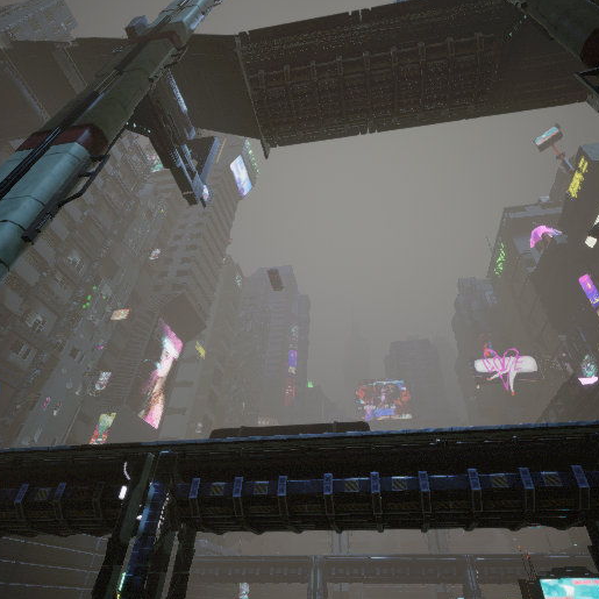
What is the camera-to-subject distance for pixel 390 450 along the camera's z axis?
10540 mm

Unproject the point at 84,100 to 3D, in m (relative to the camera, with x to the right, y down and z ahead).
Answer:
(-6.91, -6.44, 12.70)

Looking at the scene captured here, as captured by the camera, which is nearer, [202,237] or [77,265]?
[77,265]

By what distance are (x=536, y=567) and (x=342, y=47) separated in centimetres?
4187

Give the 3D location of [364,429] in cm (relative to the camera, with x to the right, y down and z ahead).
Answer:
(305, 601, 1689)

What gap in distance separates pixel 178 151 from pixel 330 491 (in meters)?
17.4

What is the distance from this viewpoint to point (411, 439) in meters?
10.8

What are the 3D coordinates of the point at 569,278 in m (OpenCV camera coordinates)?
(40.86, -3.14, 53.38)

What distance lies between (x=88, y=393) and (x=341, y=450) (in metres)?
44.5

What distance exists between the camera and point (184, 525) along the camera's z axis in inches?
519

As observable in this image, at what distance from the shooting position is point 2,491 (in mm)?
12723

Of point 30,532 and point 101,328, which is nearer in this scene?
point 30,532

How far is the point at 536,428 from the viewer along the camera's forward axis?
32.1 feet

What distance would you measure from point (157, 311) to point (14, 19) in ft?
113

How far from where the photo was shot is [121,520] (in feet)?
36.9

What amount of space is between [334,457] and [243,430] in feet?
27.7

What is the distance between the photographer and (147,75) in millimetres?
14647

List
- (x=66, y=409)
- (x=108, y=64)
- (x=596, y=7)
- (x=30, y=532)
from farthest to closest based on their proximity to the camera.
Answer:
1. (x=66, y=409)
2. (x=108, y=64)
3. (x=30, y=532)
4. (x=596, y=7)

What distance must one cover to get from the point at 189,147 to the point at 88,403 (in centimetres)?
3584

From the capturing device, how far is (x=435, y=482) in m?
9.98

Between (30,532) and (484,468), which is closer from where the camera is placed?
(484,468)

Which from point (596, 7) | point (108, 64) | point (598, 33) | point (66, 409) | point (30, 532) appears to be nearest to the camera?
point (598, 33)

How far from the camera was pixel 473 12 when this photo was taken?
16729mm
